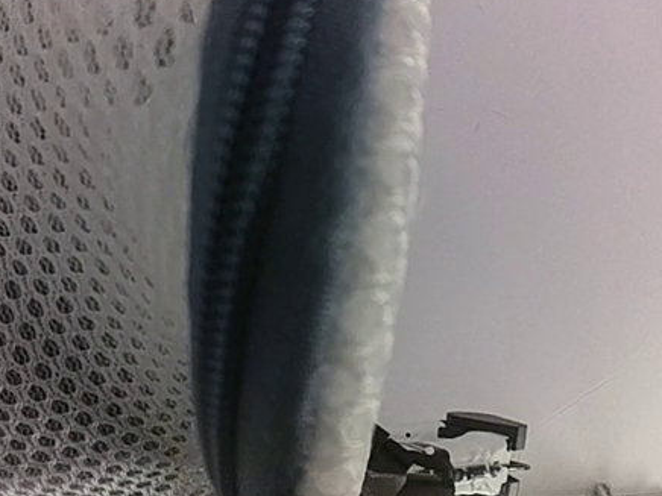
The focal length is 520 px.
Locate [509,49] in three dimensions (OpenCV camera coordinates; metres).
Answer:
(0.256, -0.276, 0.667)

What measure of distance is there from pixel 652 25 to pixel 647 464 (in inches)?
30.11

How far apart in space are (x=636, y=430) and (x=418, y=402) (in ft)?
1.365

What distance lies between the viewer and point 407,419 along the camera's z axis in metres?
0.803

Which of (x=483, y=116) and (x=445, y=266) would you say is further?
(x=445, y=266)

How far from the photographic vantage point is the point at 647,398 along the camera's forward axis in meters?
0.766

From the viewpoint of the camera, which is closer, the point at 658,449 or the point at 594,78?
the point at 594,78

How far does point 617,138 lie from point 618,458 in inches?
22.18

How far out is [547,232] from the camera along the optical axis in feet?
2.358

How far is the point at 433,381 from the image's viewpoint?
0.782 m

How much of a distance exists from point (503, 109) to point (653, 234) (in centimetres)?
31.6

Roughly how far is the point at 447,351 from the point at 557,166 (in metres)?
0.320

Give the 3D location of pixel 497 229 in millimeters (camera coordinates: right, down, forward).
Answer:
(240, -24, 724)

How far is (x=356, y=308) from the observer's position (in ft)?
0.210

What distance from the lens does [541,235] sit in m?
0.720

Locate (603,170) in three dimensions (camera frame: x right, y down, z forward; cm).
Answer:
(40.5, -10.8, 69.2)

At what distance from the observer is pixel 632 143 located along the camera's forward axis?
680 mm

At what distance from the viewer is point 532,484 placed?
2.681ft

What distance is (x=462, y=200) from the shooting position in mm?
719

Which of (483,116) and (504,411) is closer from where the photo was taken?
(483,116)

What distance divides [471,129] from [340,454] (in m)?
0.688
